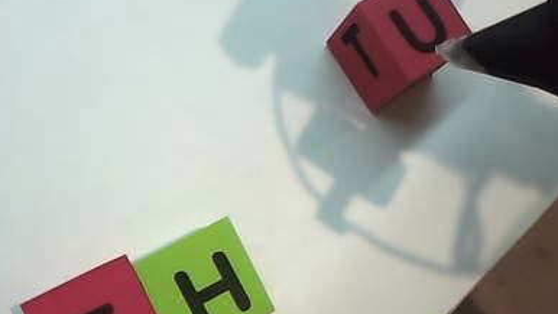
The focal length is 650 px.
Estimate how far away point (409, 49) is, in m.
0.352
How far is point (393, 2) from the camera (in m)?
0.356
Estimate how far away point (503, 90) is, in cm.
42.1
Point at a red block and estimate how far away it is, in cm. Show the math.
Pixel: (385, 41)
Endpoints: (344, 72), (450, 1)
Apparent size = sqrt((450 - 344)^2 + (72 - 1)^2) = 128 px
Actual size ≈ 7.1 cm
Distance from the camera = focal length * actual size / apparent size = 650 * 7.1 / 128 = 36.1 cm
